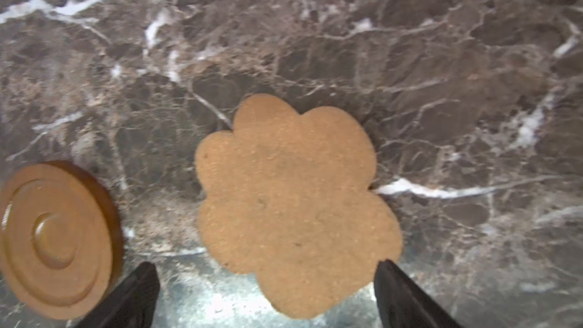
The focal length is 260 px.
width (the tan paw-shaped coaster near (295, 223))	11.5 centimeters.
